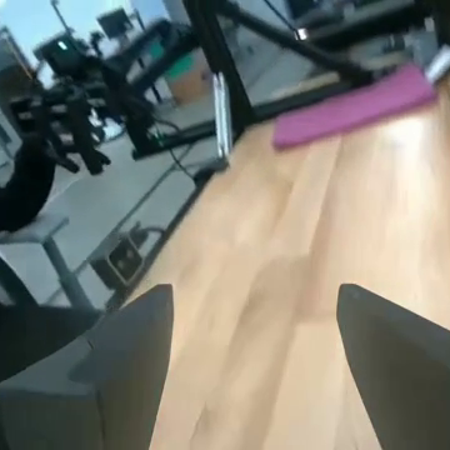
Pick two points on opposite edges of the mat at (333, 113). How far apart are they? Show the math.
Actual size ≈ 22.6 cm
Edge pixels: (274, 135), (427, 81)
Size in the image = √((427 − 274)² + (135 − 81)²) = 162 px
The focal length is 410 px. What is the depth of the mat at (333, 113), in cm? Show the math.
Distance = focal length × actual size / size in the image = 410 × 22.6 / 162 = 57.2 cm
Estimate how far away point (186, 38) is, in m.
0.89
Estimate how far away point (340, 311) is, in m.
0.10
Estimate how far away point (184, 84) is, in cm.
487.6
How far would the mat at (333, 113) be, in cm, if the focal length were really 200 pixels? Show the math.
Distance = focal length × actual size / size in the image = 200 × 22.6 / 162 = 27.9 cm
